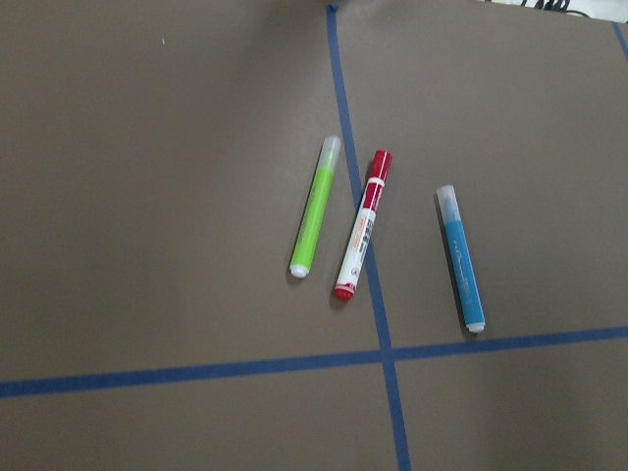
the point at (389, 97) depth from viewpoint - 448 millimeters
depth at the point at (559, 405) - 379 millimeters
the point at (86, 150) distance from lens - 352 millimeters
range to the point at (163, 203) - 353 millimeters
